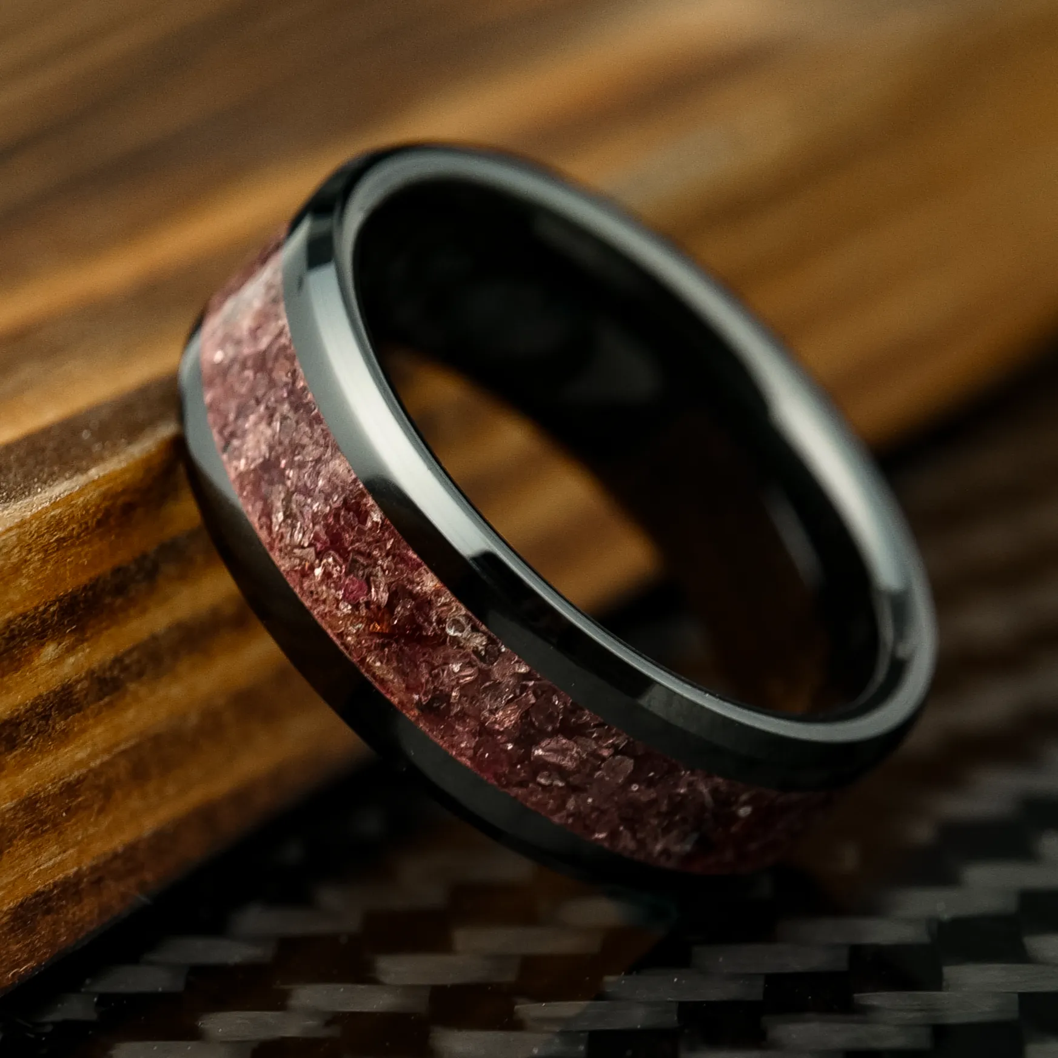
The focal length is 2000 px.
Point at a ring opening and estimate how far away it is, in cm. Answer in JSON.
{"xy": [615, 444], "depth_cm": 6.6}
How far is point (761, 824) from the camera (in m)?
0.050
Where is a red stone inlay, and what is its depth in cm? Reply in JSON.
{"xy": [444, 630], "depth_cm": 4.7}
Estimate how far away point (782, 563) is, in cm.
6.4
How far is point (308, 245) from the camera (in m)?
0.051
